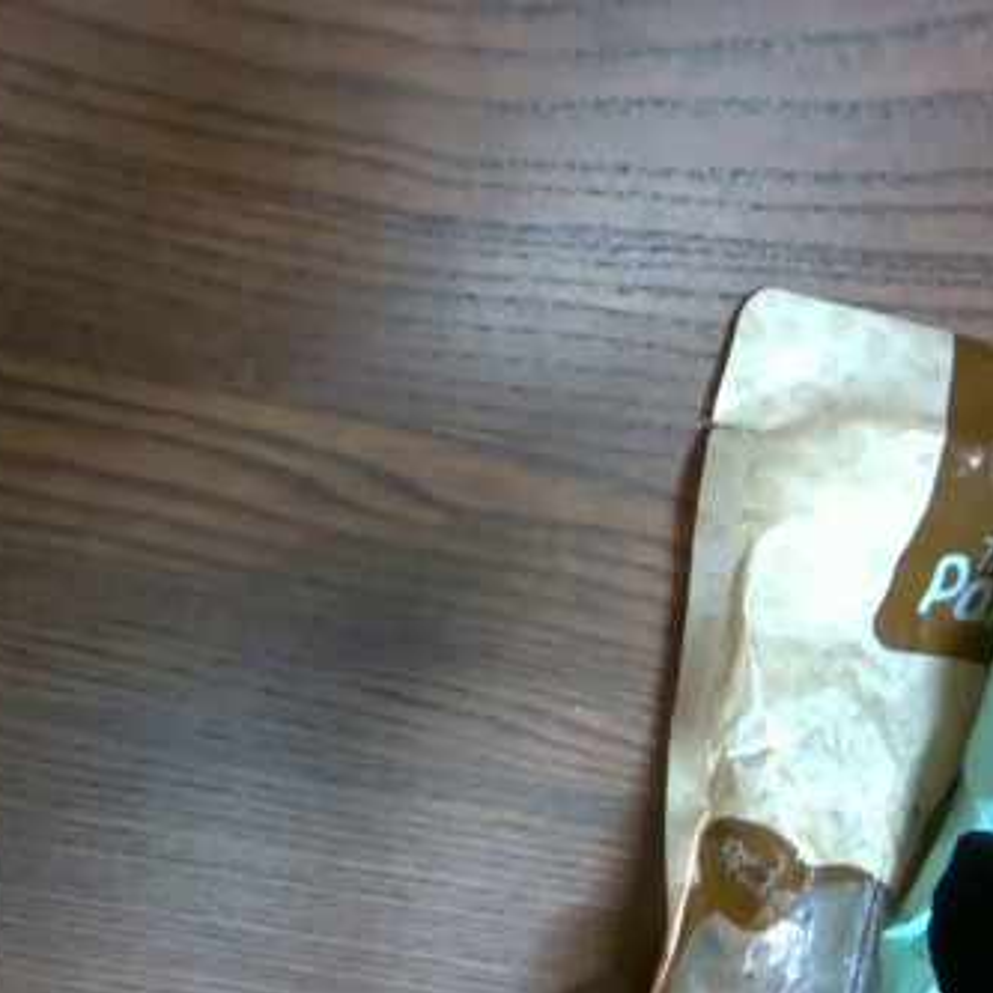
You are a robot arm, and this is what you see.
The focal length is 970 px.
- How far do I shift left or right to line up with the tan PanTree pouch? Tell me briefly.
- 90 millimeters right, approximately.
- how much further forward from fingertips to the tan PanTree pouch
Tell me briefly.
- About 108 millimeters along the axis.
